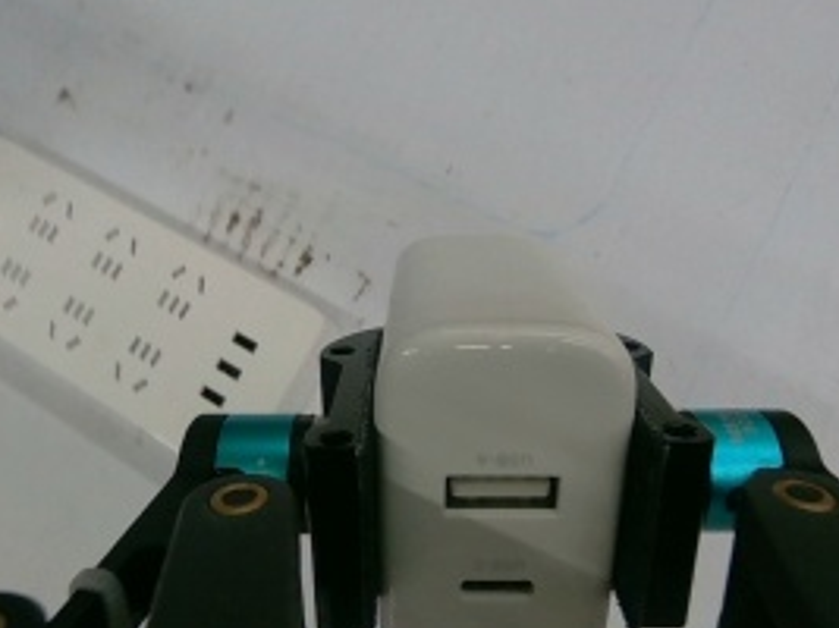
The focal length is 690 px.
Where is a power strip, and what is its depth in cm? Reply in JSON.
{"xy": [180, 337], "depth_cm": 31.2}
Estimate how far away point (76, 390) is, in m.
0.346
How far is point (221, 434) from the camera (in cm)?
8.9
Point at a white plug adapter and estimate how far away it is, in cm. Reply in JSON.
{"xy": [507, 368], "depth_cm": 7.9}
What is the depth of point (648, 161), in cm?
32.3
